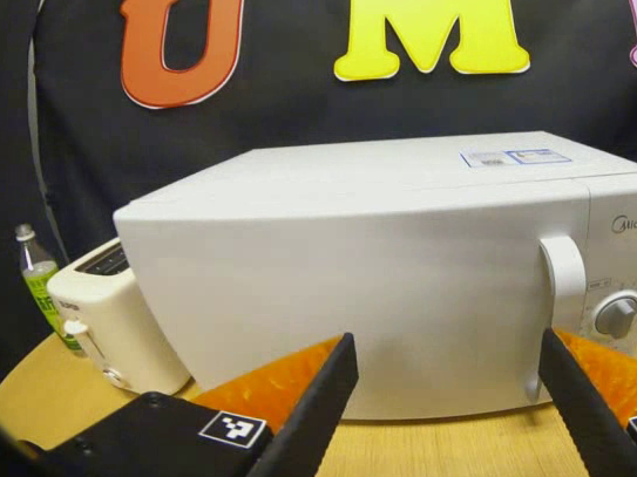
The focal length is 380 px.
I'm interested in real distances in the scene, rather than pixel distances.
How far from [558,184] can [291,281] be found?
0.181 metres

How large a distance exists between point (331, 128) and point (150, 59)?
0.399m

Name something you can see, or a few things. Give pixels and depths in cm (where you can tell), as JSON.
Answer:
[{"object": "round knob", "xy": [618, 318], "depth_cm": 20.8}, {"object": "white microwave", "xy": [366, 280], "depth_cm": 22.7}, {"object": "small bottle", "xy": [38, 273]}, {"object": "white toaster", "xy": [113, 326]}]

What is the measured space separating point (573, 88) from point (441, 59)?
250 mm

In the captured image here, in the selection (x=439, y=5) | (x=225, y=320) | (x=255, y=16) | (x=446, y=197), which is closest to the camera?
(x=446, y=197)

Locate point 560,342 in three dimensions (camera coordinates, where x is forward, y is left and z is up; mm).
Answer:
(116, -86, -49)

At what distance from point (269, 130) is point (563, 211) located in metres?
0.534

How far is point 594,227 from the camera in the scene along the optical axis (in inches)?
7.26

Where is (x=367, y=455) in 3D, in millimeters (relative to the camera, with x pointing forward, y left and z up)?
(284, -20, -220)

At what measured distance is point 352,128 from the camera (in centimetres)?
60.6

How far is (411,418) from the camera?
300mm

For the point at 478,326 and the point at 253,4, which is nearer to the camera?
the point at 478,326

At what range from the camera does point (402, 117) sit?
0.585 m

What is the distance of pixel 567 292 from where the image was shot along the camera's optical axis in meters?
0.177

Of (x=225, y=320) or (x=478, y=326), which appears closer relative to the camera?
(x=478, y=326)

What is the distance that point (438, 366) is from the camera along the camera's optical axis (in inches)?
10.01

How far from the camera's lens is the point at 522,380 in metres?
0.252

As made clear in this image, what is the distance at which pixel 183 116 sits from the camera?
2.072 ft
